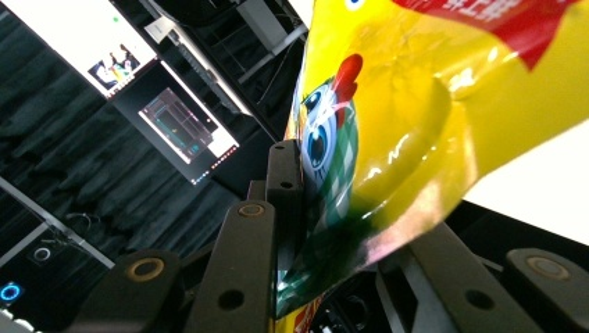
Which one is farther, camera-wise: the spot at x=157, y=92 or the spot at x=235, y=260? Return JSON.
=> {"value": "spot at x=157, y=92"}
Which one is farther, camera-wise: the spot at x=574, y=193 or the spot at x=38, y=219? Return JSON.
=> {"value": "spot at x=38, y=219"}
how far between the spot at x=235, y=260 and the spot at x=193, y=176
[feet] Return JSON.
=> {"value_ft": 5.7}
In three-dimensional space, how far apart are the spot at x=574, y=193 and the spot at x=38, y=219, in feet? Return JSON.
=> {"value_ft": 8.2}
How far does the camera sit from the spot at x=261, y=139, in feet? Return JSON.
=> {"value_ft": 6.0}
